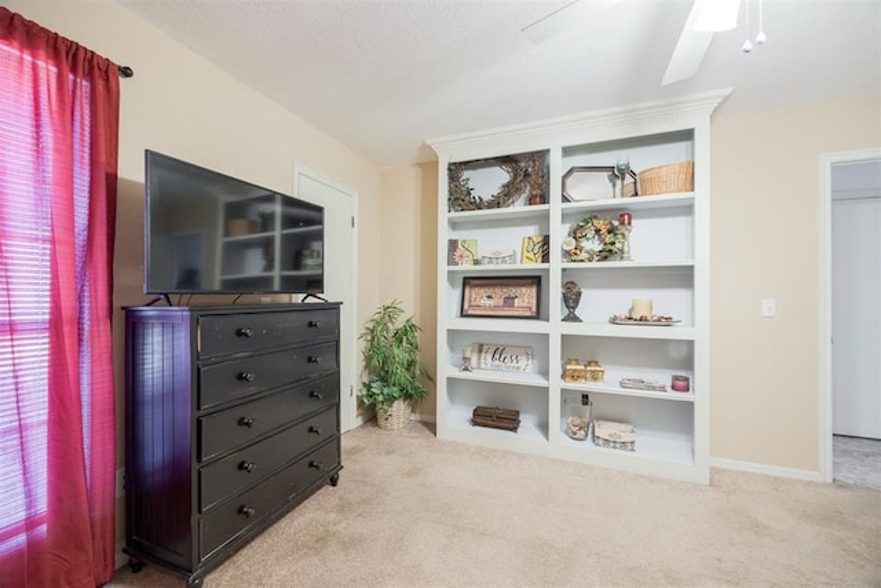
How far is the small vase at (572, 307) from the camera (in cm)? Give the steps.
Edge pixels: (572, 291), (572, 322)
True size ≈ 22.9 cm
Size in the image = 322 - 291 = 31 px
Focal length ≈ 360 px
Depth = focal length × true size / size in the image = 360 × 22.9 / 31 = 265.9 cm
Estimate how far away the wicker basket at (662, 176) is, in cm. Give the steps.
Edge pixels: (637, 181), (694, 175)
True size ≈ 38.4 cm
Size in the image = √((694 - 637)² + (181 - 175)²) = 57 px
Depth = focal length × true size / size in the image = 360 × 38.4 / 57 = 242.5 cm
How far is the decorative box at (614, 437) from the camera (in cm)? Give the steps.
Edge pixels: (592, 432), (636, 439)
True size ≈ 31.5 cm
Size in the image = √((636 - 592)² + (439 - 432)²) = 45 px
Depth = focal length × true size / size in the image = 360 × 31.5 / 45 = 252.0 cm
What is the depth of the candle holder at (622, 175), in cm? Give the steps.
Edge pixels: (622, 157), (622, 196)
True size ≈ 28.6 cm
Size in the image = 196 - 157 = 39 px
Depth = focal length × true size / size in the image = 360 × 28.6 / 39 = 264.0 cm
